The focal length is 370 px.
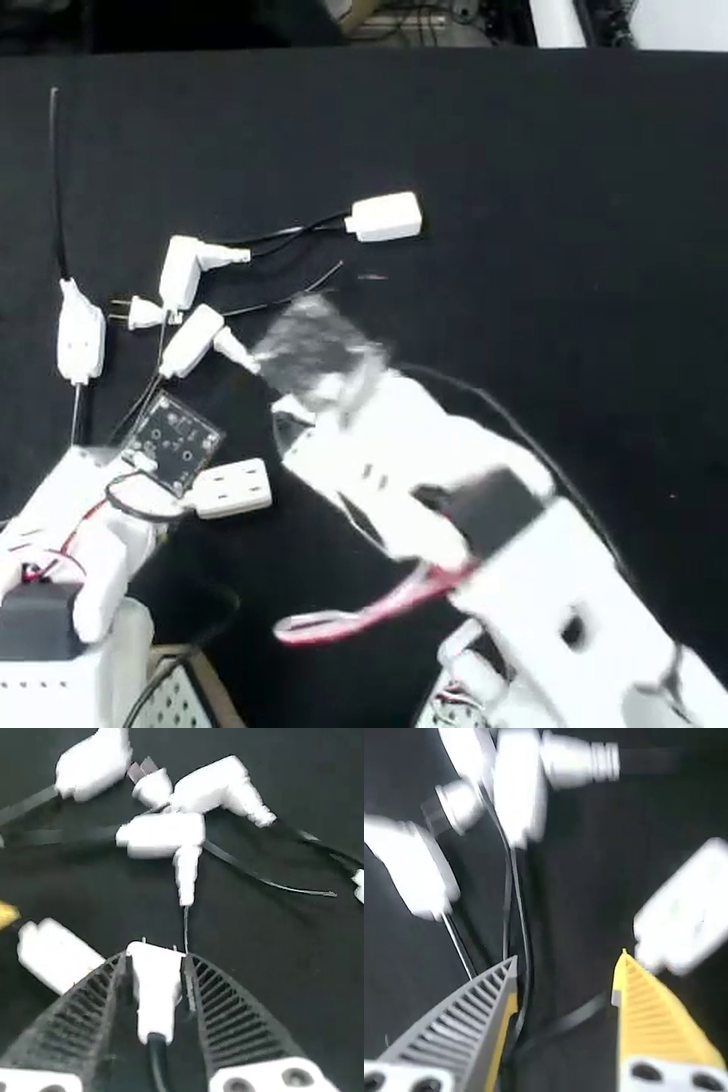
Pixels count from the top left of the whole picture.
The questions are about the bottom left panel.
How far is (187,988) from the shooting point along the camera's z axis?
111 mm

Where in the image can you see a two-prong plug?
(156, 990)

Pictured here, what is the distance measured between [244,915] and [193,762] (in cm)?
13.4

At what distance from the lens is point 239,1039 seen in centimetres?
8.9

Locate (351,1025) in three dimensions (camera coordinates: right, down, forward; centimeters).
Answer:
(11.8, 8.0, 25.7)

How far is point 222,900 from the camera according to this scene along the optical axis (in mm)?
270

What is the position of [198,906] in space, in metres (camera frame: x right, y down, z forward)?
(0.012, -0.003, 0.266)

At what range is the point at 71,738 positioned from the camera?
29.2 cm

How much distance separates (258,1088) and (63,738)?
0.298 metres

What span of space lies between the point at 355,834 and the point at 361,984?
121 millimetres

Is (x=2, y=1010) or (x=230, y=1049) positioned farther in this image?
(x=2, y=1010)

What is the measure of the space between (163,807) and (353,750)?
186 millimetres

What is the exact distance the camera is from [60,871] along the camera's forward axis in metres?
0.258

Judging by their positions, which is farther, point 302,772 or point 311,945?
point 302,772

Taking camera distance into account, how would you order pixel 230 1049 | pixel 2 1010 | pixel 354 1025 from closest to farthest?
pixel 230 1049 → pixel 2 1010 → pixel 354 1025

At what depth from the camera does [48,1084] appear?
7.3cm

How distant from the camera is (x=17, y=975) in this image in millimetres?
234

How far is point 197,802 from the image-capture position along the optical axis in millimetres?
284
